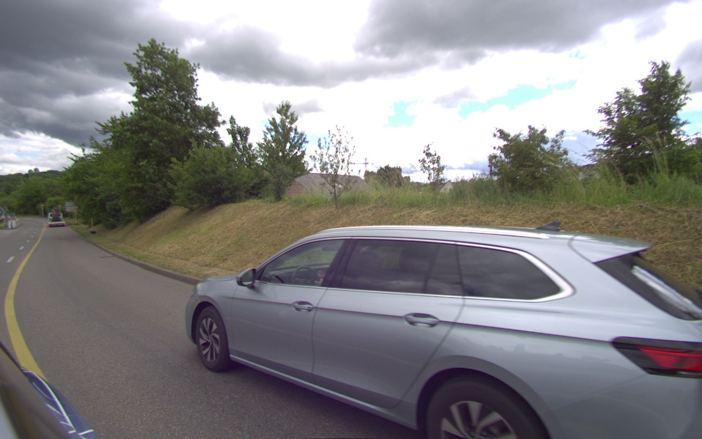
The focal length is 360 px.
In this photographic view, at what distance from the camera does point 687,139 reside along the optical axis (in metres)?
8.09

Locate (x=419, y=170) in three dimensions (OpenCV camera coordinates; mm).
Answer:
(2218, -1385, 10864)

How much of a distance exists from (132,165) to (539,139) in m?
28.1

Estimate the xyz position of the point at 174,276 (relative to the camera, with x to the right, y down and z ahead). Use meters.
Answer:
(-4.76, 1.58, 10.15)

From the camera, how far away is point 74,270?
12.1 meters

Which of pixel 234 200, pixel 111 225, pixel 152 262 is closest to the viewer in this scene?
pixel 152 262

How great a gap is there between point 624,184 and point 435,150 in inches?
181

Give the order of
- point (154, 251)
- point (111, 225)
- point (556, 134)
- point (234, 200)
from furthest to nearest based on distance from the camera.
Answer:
point (111, 225), point (234, 200), point (154, 251), point (556, 134)

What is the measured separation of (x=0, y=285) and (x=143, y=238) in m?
14.2

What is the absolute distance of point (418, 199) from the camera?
396 inches

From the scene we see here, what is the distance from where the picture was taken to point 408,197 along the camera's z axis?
1047 centimetres

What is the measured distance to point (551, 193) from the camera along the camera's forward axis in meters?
8.19

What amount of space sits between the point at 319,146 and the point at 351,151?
1.15 metres

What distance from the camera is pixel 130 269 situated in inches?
486

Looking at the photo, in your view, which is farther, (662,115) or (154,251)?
(154,251)

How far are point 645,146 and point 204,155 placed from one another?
19593 mm

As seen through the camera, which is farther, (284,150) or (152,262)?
(284,150)

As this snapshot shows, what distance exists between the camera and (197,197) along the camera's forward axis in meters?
20.8

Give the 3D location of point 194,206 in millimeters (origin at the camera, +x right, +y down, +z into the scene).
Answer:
(-8533, -639, 20643)

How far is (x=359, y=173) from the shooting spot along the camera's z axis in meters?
12.7

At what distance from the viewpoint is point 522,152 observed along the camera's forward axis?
28.0 ft

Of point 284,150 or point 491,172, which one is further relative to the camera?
point 284,150

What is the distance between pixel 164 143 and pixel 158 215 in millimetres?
5108
